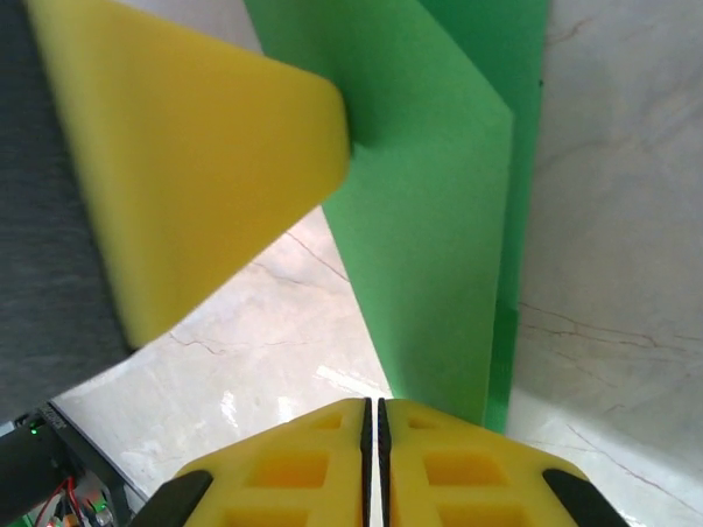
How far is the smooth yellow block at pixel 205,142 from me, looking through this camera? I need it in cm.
4.8 cm
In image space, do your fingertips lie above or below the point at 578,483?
above
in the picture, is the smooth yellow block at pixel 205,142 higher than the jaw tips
yes
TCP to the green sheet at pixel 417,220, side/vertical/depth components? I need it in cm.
right: 0.9 cm; up: 3.6 cm; forward: 1.9 cm
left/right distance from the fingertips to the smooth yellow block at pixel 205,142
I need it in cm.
left: 1.8 cm
